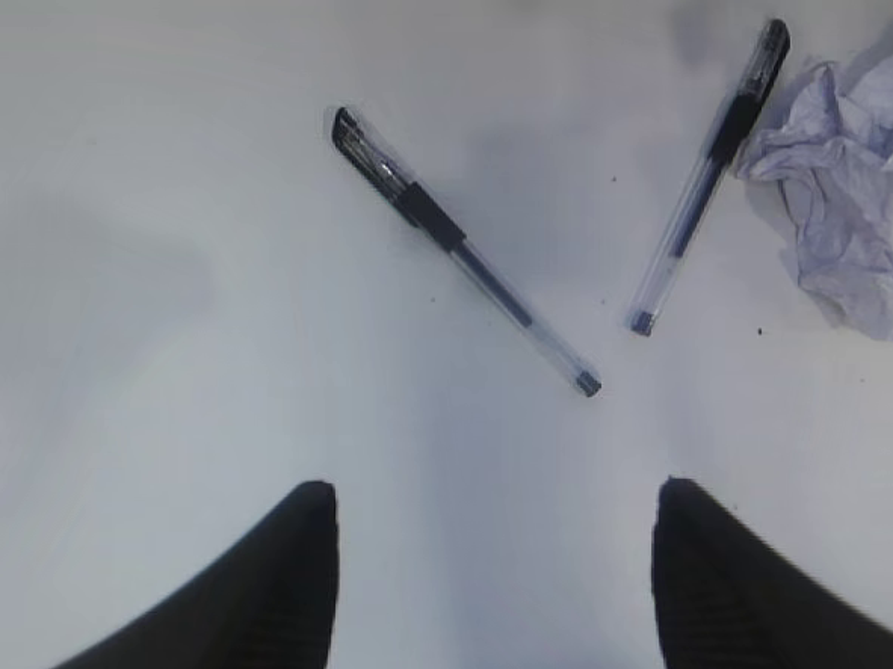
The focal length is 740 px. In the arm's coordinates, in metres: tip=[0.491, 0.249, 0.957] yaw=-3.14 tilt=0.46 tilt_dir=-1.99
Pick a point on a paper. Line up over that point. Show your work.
Paper: pixel (865, 159)
Going straight down, the gripper lands at: (399, 438)
Gap right in the image ≈ 0.168 m
Gap up in the image ≈ 0.110 m
Image right, in the arm's axes = (cos(yaw), sin(yaw)) = (cos(-3.14), sin(-3.14)) = (-1.000, -0.002)
Image up, in the arm's axes = (-sin(yaw), cos(yaw)) = (0.002, -1.000)
Move = gap right × image right + gap up × image up = 0.168 × (-1.000, -0.002) + 0.110 × (0.002, -1.000) = (-0.168, -0.110) m
Target = tip + move = (0.491, 0.249) + (-0.168, -0.110) = (0.323, 0.139) m
Distance to move = √((-0.168)² + (-0.110)²) = 0.201 m
Already lined up (within 0.02 m)? 0.201 ≥ 0.02, so no
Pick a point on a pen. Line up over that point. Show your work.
Pen: pixel (354, 136)
Going straight down, the gripper lands at: (399, 438)
Gap right in the image ≈ -0.021 m
Gap up in the image ≈ 0.118 m
Image right, in the arm's axes = (cos(yaw), sin(yaw)) = (cos(-3.14), sin(-3.14)) = (-1.000, -0.002)
Image up, in the arm's axes = (-sin(yaw), cos(yaw)) = (0.002, -1.000)
Move = gap right × image right + gap up × image up = -0.021 × (-1.000, -0.002) + 0.118 × (0.002, -1.000) = (0.021, -0.118) m
Target = tip + move = (0.491, 0.249) + (0.021, -0.118) = (0.512, 0.131) m
Distance to move = √(0.021² + (-0.118)²) = 0.120 m
Already lined up (within 0.02 m)? 0.120 ≥ 0.02, so no
